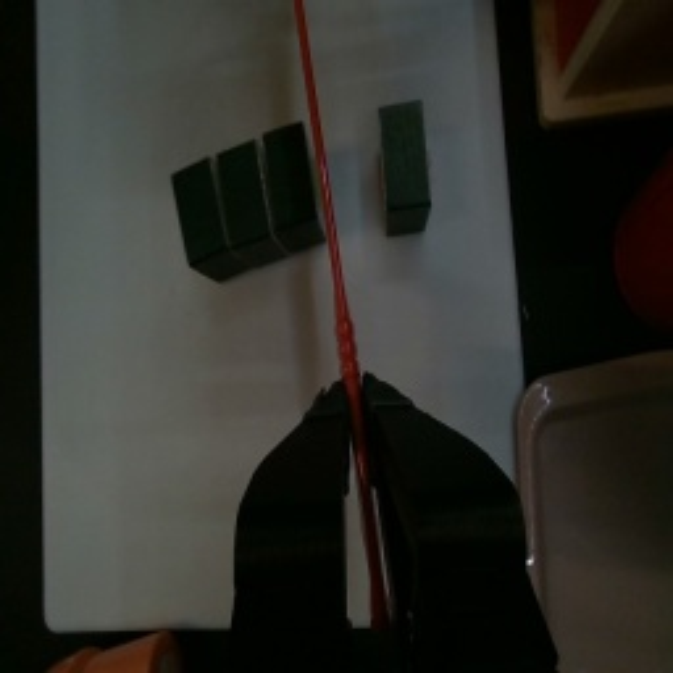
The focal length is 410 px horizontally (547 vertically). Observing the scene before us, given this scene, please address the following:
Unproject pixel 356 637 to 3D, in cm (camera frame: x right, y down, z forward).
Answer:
(0.9, 11.6, 21.0)

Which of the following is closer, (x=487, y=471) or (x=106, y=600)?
(x=487, y=471)

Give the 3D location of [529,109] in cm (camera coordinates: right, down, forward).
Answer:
(10.2, -9.1, 21.7)

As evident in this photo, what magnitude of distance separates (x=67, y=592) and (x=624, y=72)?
0.36 m

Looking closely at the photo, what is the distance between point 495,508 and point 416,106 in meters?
0.15

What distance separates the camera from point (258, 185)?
18.8cm

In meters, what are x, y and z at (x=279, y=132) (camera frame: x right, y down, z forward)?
(-0.027, -0.070, 0.188)

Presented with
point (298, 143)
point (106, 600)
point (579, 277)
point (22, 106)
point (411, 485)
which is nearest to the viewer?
point (411, 485)

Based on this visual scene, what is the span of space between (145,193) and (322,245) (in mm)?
109

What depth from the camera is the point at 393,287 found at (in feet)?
0.72

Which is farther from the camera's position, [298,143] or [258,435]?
[258,435]

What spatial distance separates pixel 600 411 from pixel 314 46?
21.2 centimetres

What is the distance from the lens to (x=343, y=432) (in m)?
0.10

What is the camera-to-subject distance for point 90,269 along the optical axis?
0.799 feet

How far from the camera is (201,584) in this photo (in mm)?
224

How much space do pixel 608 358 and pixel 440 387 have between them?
3.31 inches

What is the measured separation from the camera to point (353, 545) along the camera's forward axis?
216 mm

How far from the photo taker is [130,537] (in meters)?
0.23

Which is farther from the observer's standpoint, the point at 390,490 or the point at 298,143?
the point at 298,143

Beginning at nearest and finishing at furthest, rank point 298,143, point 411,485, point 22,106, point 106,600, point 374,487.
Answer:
point 411,485, point 374,487, point 298,143, point 106,600, point 22,106

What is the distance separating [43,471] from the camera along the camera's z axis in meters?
0.24

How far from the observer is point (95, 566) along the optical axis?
0.761 ft

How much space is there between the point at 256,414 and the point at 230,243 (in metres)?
0.07
